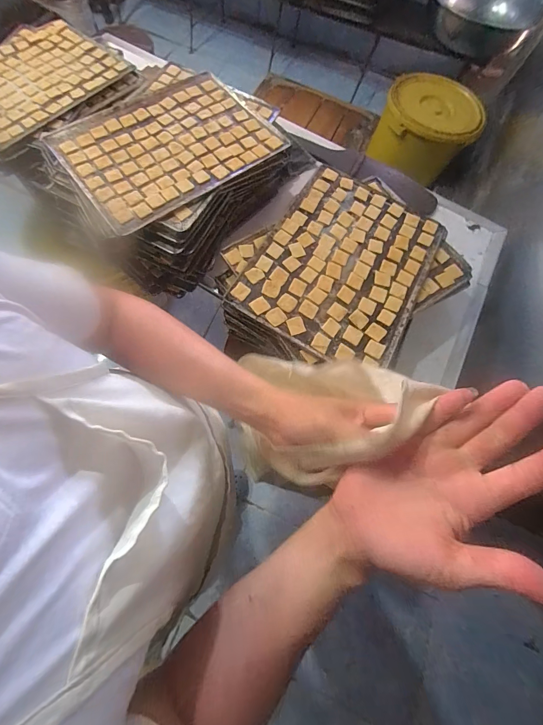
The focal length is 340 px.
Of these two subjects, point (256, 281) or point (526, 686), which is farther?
point (526, 686)

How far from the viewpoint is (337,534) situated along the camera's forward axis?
326 mm

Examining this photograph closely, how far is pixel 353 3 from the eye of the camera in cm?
170.3

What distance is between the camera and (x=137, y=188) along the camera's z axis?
625 mm

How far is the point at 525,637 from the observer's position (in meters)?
1.474

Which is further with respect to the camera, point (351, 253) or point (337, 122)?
point (337, 122)

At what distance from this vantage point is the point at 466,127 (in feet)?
4.823

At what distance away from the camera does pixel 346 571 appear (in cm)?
31.7

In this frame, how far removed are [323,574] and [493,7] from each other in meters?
2.899

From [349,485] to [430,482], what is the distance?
6.4 cm

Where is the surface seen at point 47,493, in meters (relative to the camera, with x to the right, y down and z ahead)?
(-0.140, 0.077, 0.215)

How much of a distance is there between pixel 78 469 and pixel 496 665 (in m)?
1.807

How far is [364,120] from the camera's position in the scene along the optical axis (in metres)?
1.945

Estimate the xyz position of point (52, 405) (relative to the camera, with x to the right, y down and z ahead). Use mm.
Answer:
(-149, 26, 225)

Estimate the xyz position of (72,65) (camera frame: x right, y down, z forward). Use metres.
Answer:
(-0.564, -0.847, 0.785)

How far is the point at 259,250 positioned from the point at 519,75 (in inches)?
77.68

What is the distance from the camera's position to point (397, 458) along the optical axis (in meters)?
0.305

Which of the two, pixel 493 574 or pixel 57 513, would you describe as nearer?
pixel 57 513

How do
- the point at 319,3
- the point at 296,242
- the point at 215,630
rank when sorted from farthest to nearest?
the point at 319,3, the point at 296,242, the point at 215,630

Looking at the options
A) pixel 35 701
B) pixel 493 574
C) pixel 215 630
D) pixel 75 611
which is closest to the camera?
pixel 35 701

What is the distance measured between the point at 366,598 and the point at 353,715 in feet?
1.055

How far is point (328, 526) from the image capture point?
33.5 cm

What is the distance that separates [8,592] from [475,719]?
5.755 feet
